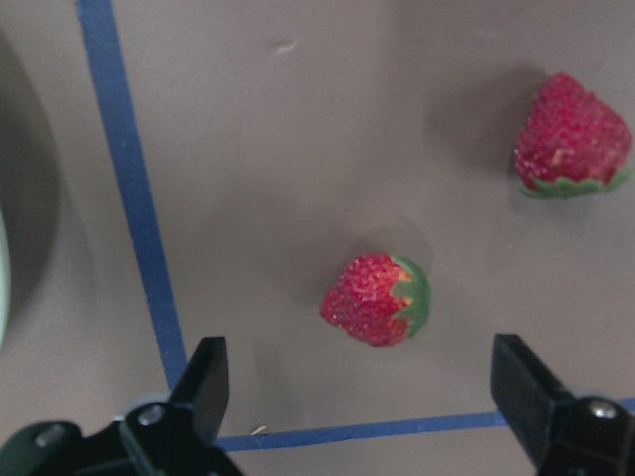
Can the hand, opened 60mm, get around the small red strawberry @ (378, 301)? yes
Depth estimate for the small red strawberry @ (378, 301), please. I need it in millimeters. ~148mm
